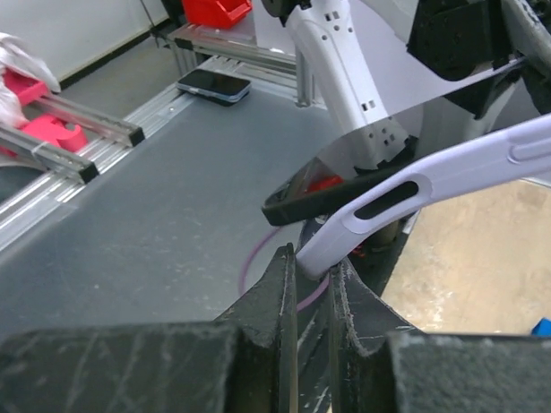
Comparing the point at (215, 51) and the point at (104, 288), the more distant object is the point at (215, 51).
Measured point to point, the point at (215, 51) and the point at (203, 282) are 77.0 cm apart.
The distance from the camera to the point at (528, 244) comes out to 51.3 cm.
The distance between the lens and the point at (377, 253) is 52.2 cm.
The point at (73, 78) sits 260.7 cm from the camera.
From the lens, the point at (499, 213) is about 55.6 cm away.
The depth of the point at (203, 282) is 52.2 cm.
